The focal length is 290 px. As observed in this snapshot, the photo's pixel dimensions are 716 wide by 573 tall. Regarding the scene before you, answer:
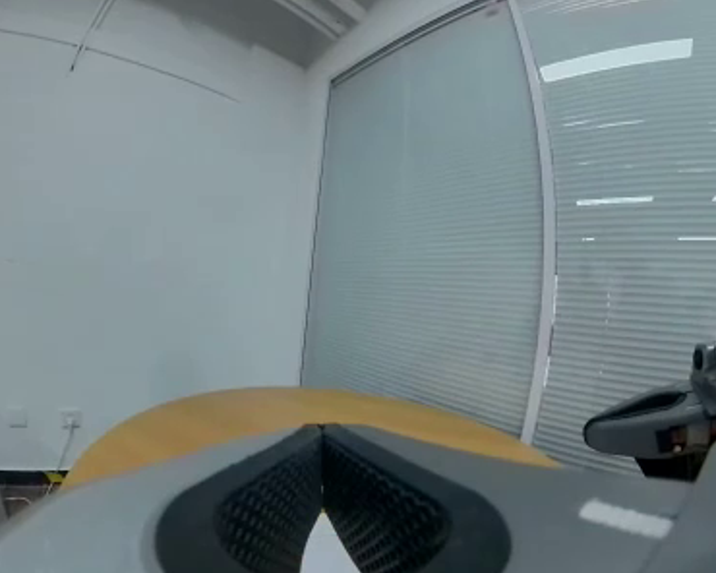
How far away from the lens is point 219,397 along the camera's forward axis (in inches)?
30.69

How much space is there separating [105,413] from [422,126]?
197.7 cm

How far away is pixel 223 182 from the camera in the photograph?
1.460 metres

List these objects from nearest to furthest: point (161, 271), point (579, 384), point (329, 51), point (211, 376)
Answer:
1. point (579, 384)
2. point (161, 271)
3. point (211, 376)
4. point (329, 51)

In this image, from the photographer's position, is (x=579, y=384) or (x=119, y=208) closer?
(x=579, y=384)

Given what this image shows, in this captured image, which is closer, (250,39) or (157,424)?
(157,424)

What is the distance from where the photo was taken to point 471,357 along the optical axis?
0.936m

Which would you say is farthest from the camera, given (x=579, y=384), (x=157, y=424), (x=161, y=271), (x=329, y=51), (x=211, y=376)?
(x=329, y=51)

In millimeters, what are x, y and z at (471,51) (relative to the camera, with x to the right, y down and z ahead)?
(505, -986, 1015)

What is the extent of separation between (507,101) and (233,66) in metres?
1.564

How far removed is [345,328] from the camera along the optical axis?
1.336 m

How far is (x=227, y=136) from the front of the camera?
1458 millimetres

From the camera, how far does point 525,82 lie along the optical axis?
34.04 inches

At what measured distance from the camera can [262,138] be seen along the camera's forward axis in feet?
5.314

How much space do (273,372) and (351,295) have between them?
0.707 metres

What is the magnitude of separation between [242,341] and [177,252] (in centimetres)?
62.3

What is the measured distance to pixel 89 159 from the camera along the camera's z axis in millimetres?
948

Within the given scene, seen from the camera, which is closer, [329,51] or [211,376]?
[211,376]

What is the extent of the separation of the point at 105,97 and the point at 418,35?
1593 mm

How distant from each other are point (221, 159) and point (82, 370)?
1.311 metres

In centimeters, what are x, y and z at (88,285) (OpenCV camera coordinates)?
(-120.4, -0.3, 98.7)

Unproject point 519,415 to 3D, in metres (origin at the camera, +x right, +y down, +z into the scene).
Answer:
(0.495, 0.385, 0.801)

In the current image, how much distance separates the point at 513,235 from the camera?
88.6 centimetres
